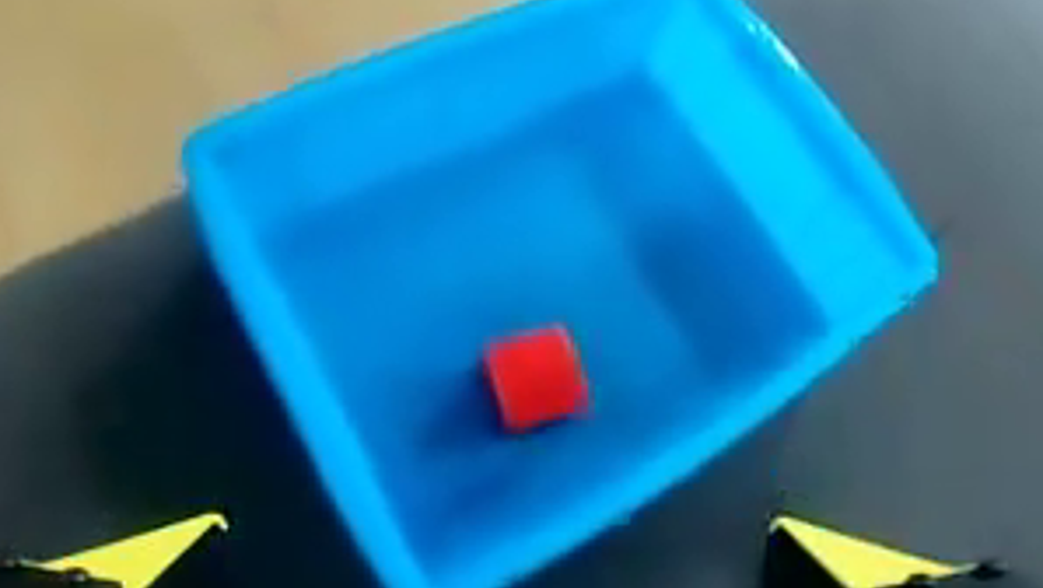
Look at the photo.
If the blue plastic box at (x=607, y=159) and the red cube at (x=537, y=376) were both measured, the longer would be the blue plastic box.
The move from the blue plastic box at (x=607, y=159) to the red cube at (x=537, y=376) in camera left/right, up/down and forward/back is 0.04m left, 0.08m down and 0.08m back.
